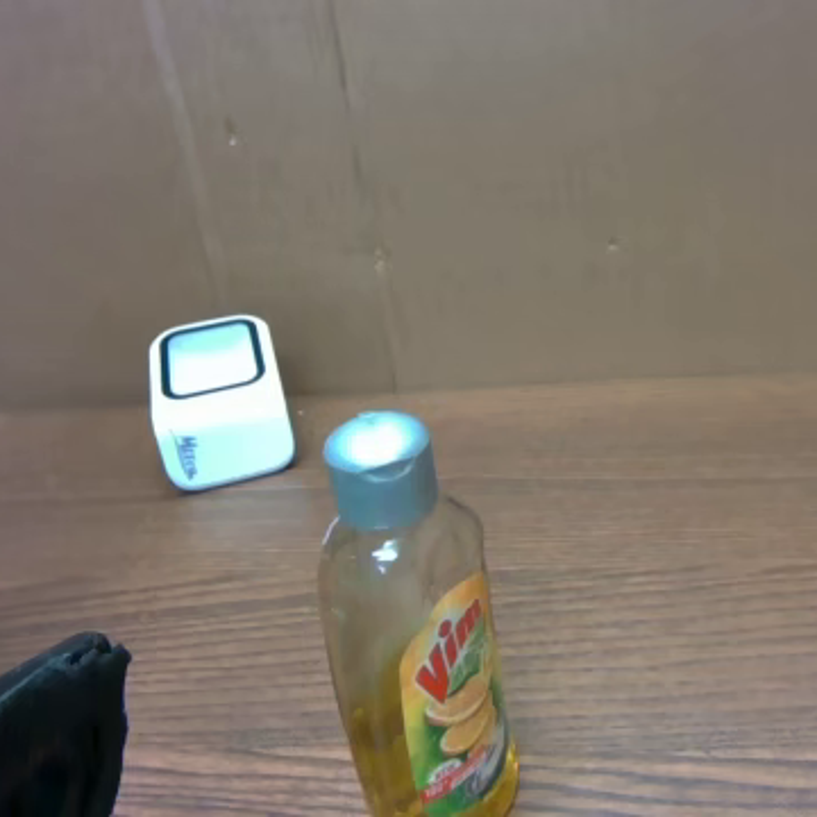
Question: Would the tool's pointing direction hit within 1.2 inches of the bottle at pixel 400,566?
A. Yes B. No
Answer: B. No

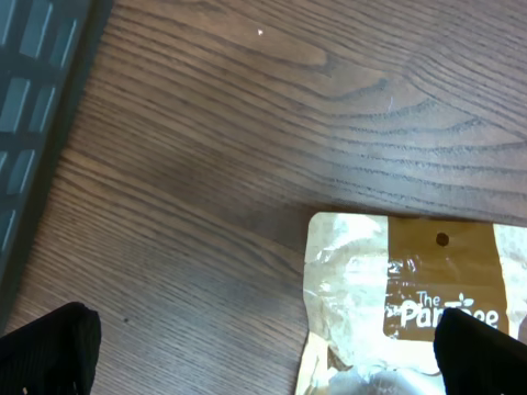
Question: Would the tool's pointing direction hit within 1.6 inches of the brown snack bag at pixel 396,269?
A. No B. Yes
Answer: A. No

